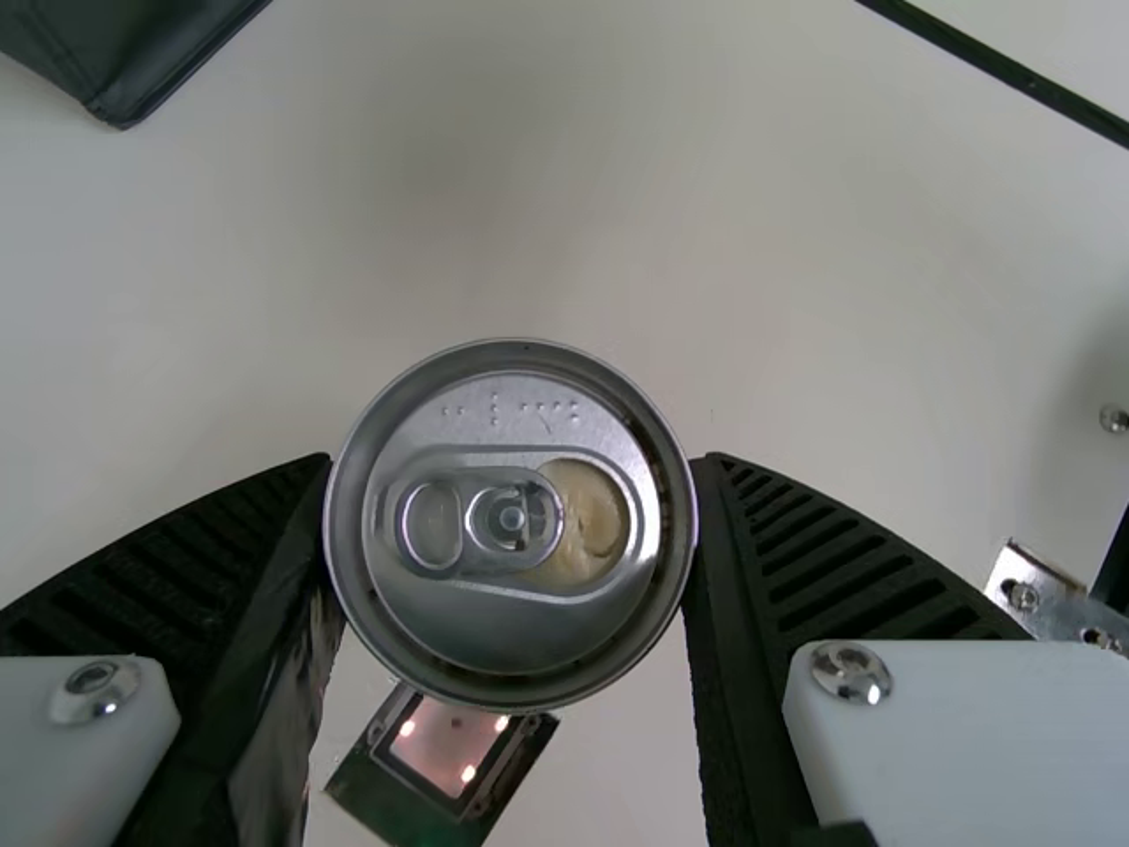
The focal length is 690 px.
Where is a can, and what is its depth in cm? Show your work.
Position in the image: (515, 424)
Opposite edges: (462, 702), (556, 344)
Apparent span = √((556 − 462)² + (702 − 344)²) = 370 px
Actual span ≈ 5.6 cm
Depth = focal length × actual span / apparent span = 690 × 5.6 / 370 = 10.4 cm
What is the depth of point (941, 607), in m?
0.080
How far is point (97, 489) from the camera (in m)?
0.270
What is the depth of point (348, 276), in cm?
30.0
